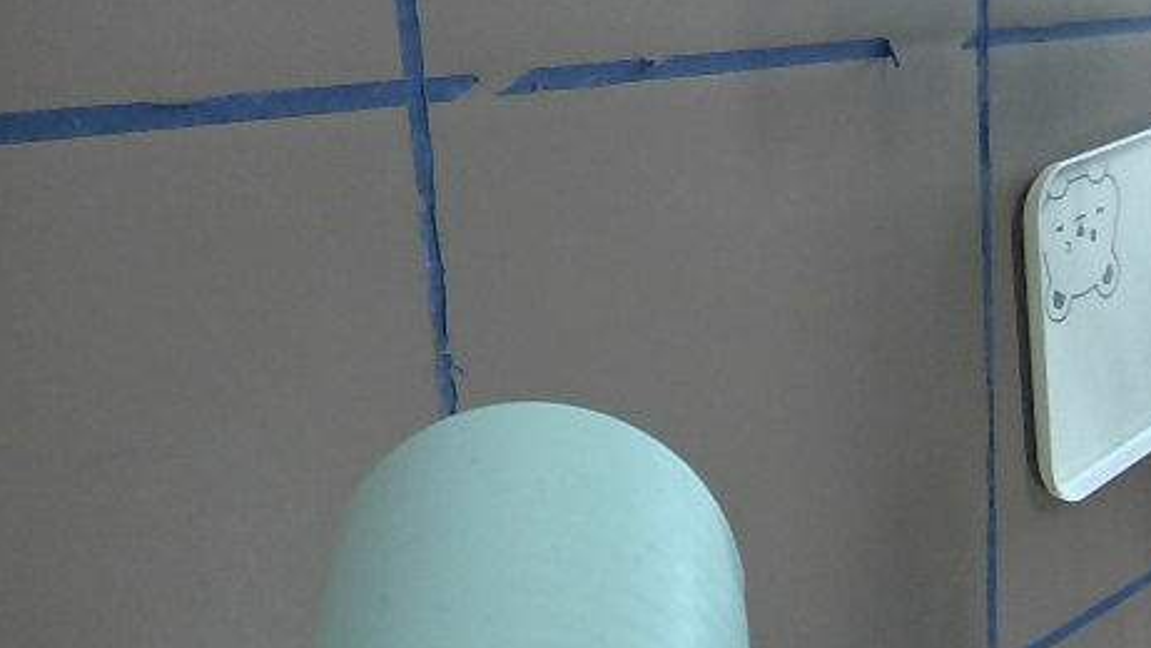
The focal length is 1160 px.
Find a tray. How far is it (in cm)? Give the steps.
Position in the image: (1124, 223)
Edges: (1124, 140), (1124, 469)
Span in pixels = 469 - 140 = 329 px
Real span ~ 22.3 cm
Distance from the camera = focal length * real span / span in pixels = 1160 * 22.3 / 329 = 78.6 cm
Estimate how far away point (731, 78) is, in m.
0.558
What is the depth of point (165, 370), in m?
0.413
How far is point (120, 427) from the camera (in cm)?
40.6
